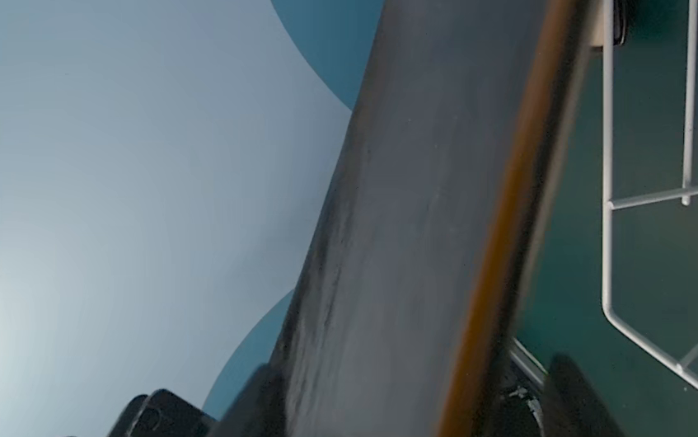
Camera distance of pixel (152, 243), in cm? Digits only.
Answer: 78.9
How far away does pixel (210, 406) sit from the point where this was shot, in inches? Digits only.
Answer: 35.6
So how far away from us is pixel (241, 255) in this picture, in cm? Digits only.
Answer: 83.5
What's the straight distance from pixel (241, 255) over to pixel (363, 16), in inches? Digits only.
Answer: 14.3
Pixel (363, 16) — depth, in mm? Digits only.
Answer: 765
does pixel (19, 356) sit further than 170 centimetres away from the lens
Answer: No
